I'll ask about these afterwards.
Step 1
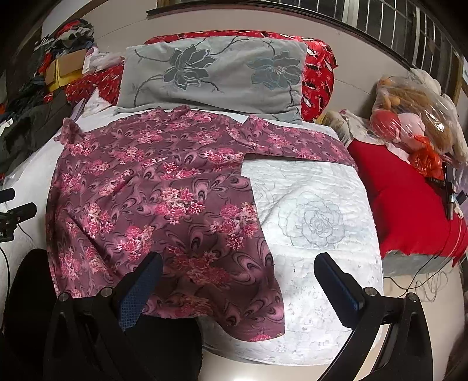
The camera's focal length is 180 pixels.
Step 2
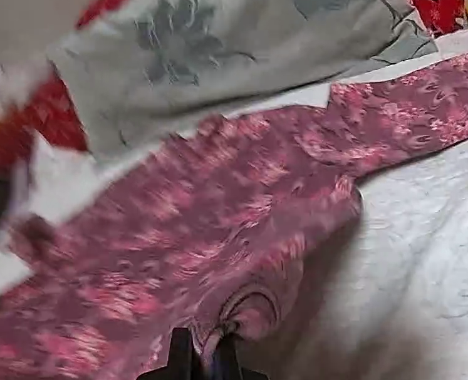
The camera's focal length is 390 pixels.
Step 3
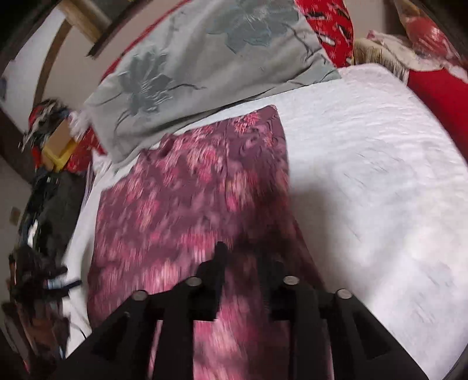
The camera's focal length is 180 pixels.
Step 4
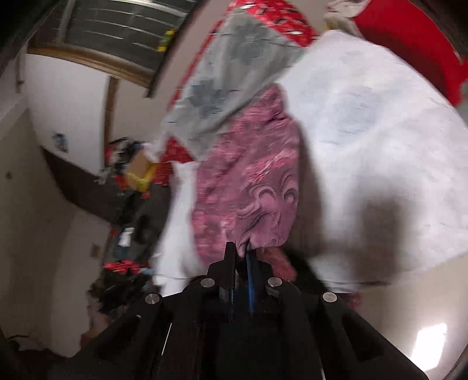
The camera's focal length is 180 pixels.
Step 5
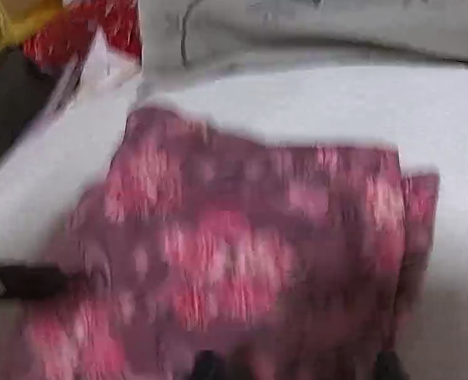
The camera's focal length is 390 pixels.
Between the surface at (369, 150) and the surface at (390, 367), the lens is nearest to the surface at (390, 367).
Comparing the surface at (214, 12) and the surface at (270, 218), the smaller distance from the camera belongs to the surface at (270, 218).
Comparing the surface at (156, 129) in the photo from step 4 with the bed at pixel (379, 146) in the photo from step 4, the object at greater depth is the surface at (156, 129) in the photo from step 4.
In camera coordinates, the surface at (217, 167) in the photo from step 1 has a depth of 28 centimetres.
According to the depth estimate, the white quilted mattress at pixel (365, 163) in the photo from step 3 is 15 centimetres from the camera.
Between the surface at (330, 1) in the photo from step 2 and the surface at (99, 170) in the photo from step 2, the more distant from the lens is the surface at (99, 170) in the photo from step 2.
